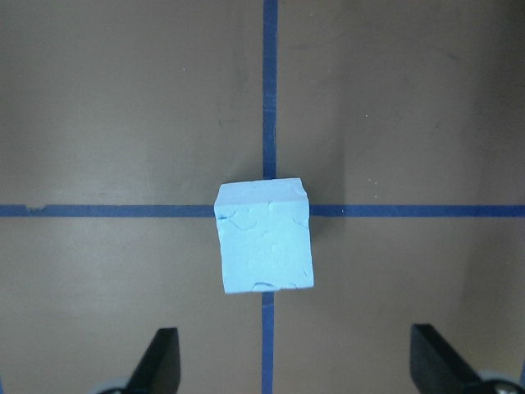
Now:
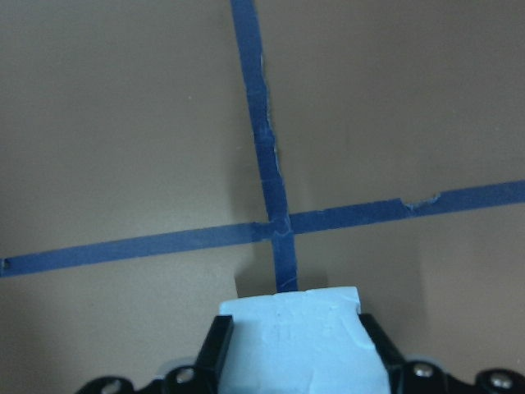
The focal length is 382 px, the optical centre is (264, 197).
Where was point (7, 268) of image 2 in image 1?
out of view
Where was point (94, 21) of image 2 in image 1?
out of view
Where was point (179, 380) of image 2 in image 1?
on the gripper
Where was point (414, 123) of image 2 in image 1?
[29, 165]
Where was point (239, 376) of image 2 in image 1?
out of view
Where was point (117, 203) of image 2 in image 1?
out of view
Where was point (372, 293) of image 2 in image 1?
[14, 256]
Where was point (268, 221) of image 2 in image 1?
out of view
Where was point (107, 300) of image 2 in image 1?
out of view
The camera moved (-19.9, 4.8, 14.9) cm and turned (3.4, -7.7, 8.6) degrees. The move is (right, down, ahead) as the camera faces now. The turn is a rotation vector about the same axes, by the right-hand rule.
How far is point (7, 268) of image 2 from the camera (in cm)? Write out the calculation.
Match in image 1: out of view, so can't triangulate
Depth ~ 19.1 cm
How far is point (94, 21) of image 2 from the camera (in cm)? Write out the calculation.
Match in image 1: out of view, so can't triangulate
Depth ~ 16.0 cm
